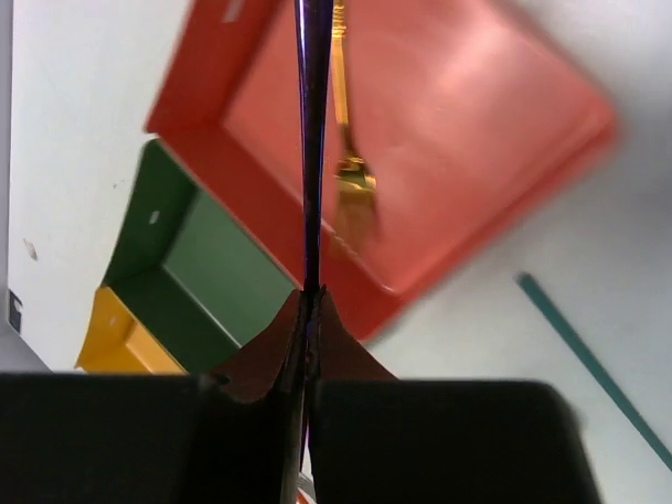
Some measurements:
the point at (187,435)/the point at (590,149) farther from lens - The point at (590,149).
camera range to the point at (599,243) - 0.230 m.
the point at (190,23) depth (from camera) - 0.230 m.
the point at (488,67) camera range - 0.223 m.
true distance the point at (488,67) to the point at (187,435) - 0.238 m.
